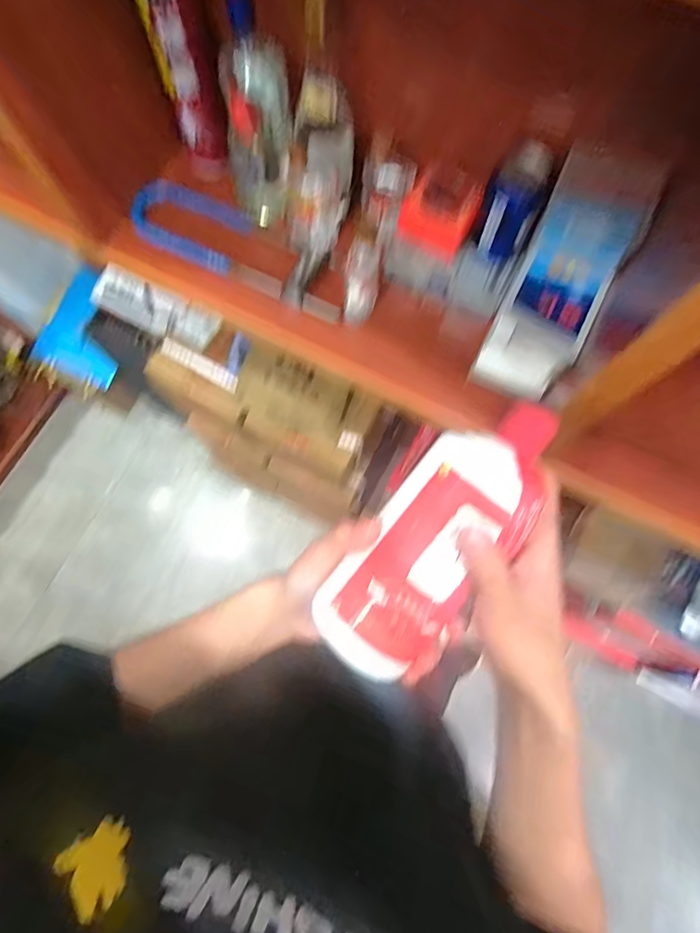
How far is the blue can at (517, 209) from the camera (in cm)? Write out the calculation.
Endpoints: (539, 141), (487, 259)
True size ≈ 14.4 cm
Size in the image = sqrt((539 - 487)^2 + (259 - 141)^2) = 129 px
Focal length ≈ 490 px
Depth = focal length * true size / size in the image = 490 * 14.4 / 129 = 54.7 cm
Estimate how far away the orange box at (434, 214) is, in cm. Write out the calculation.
Endpoints: (460, 171), (417, 248)
True size ≈ 10.8 cm
Size in the image = sqrt((460 - 417)^2 + (248 - 171)^2) = 88 px
Depth = focal length * true size / size in the image = 490 * 10.8 / 88 = 60.1 cm
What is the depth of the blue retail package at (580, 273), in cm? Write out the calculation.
Endpoints: (623, 158), (515, 395)
True size ≈ 27.9 cm
Size in the image = sqrt((623 - 515)^2 + (395 - 158)^2) = 260 px
Depth = focal length * true size / size in the image = 490 * 27.9 / 260 = 52.6 cm
